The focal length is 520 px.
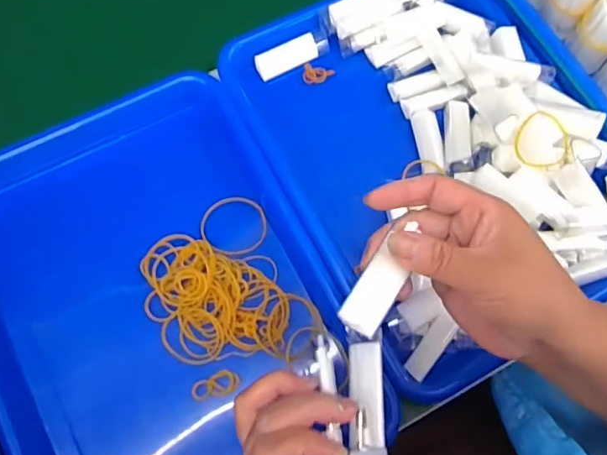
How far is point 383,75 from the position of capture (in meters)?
0.457

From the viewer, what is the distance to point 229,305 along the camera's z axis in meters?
0.390

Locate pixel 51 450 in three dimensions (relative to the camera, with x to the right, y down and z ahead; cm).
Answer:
(-17.5, 15.5, 36.4)

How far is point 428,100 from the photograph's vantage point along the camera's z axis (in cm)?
44.0

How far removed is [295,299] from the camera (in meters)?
0.397

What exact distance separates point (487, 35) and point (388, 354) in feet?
0.947

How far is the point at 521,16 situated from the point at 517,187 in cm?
16.1

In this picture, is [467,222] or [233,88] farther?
[233,88]

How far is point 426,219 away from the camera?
297 mm

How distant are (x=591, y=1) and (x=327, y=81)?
0.718 feet

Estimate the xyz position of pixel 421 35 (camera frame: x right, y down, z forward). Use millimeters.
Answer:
(103, -167, 448)

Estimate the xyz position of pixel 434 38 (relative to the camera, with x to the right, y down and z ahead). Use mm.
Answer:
(113, -164, 444)

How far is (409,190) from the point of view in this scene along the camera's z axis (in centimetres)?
29.3

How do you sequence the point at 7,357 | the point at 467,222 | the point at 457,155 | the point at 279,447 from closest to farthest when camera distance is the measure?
the point at 279,447
the point at 467,222
the point at 7,357
the point at 457,155

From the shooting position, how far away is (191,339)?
0.391 metres

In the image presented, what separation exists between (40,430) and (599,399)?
1.197 feet

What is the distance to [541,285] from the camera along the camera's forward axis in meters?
0.264

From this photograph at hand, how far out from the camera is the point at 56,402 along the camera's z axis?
0.388 metres

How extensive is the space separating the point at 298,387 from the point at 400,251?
91 millimetres

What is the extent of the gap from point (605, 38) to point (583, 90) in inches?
1.63

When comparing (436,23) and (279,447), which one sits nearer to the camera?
(279,447)

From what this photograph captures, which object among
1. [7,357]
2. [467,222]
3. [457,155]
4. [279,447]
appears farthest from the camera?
[457,155]

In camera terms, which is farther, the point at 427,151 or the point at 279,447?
the point at 427,151
